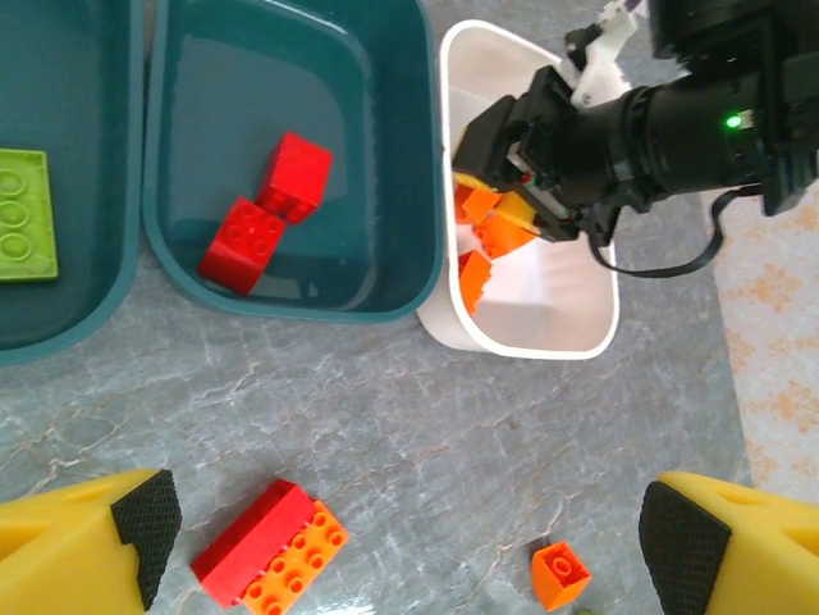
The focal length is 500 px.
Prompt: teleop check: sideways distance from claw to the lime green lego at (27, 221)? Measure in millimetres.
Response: 184 millimetres left

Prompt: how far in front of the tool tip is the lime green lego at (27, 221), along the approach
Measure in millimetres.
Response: Around 162 millimetres

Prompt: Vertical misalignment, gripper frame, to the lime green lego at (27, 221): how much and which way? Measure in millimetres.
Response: 6 millimetres up

